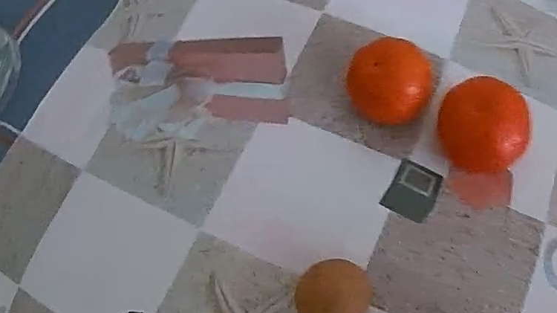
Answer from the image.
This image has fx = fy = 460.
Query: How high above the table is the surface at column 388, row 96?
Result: About 2.3 centimetres.
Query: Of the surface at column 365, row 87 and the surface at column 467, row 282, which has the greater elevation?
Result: The surface at column 365, row 87.
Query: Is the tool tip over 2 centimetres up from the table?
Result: Yes.
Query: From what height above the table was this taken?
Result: About 17.1 centimetres.
